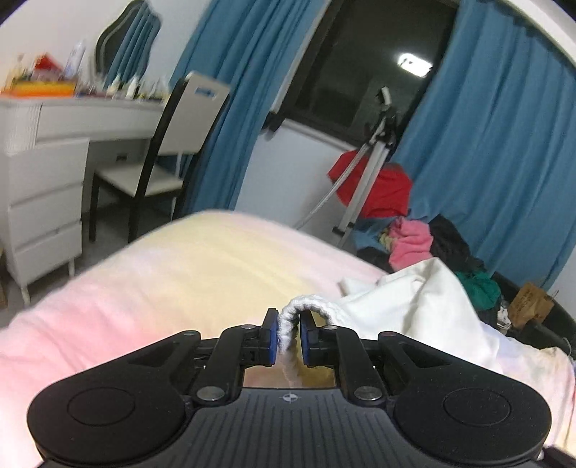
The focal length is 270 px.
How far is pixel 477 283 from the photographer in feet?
3.699

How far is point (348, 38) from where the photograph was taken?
4.664ft

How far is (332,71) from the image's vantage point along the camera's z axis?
1.554 metres

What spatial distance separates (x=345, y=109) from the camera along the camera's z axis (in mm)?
1621

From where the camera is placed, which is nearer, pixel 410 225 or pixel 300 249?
pixel 300 249

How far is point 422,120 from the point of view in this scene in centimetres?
129.8

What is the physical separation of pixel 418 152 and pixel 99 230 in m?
2.041

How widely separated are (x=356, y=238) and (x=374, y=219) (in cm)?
15.8

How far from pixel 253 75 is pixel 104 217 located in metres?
1.398

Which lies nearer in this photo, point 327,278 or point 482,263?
point 327,278

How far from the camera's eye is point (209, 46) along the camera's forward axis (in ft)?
4.811

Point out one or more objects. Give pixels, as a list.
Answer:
- pink bed (144, 288)

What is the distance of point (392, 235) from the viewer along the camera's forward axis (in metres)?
1.375

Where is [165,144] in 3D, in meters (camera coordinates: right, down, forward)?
(-0.546, -0.478, 1.022)

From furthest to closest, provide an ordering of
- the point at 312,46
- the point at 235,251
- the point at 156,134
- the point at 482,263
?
1. the point at 312,46
2. the point at 482,263
3. the point at 156,134
4. the point at 235,251

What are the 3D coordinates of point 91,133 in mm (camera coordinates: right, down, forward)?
(-817, -495, 799)

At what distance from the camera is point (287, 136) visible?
1684 millimetres

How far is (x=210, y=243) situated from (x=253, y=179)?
146.0 cm
